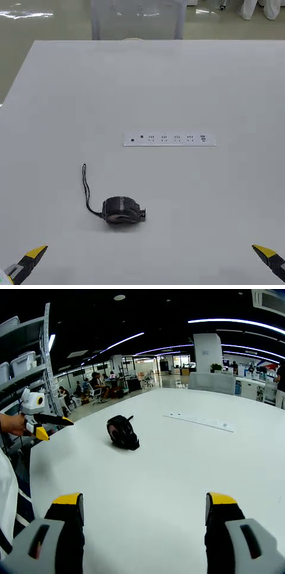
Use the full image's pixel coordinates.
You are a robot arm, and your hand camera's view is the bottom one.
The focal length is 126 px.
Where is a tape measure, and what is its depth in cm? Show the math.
Pixel: (123, 433)
Endpoints: (118, 415), (126, 449)
Size in pixels = sqrt((126 - 118)^2 + (449 - 415)^2) = 35 px
Actual size ≈ 10.0 cm
Depth = focal length * actual size / size in pixels = 126 * 10.0 / 35 = 36.0 cm
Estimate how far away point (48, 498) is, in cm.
20.9
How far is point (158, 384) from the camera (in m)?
5.067
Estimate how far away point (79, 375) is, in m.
5.141
